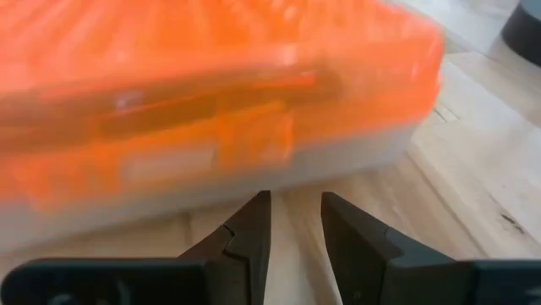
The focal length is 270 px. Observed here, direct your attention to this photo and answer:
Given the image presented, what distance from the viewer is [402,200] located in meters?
0.137

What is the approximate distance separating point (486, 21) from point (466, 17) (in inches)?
0.79

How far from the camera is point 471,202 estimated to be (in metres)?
0.137

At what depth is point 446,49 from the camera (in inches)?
9.79

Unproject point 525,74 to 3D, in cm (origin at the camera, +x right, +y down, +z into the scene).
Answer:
(20.6, -6.4, 22.2)

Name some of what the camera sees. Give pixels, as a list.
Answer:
- clear wall (254, 181)

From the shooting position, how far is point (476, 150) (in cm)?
16.2

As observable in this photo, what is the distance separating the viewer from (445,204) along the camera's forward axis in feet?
0.446

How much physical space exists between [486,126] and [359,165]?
9.9 centimetres

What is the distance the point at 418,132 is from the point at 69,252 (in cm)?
19.4

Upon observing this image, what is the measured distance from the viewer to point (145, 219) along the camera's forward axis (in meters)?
0.127

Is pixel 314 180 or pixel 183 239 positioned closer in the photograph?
pixel 183 239

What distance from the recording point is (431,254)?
0.060 meters

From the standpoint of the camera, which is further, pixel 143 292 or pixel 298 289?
pixel 298 289

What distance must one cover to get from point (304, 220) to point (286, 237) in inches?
0.47

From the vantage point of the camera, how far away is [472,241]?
12.3 cm

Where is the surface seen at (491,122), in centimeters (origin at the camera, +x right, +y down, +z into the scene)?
(14.6, -2.1, 18.0)

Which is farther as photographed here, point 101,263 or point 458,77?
point 458,77
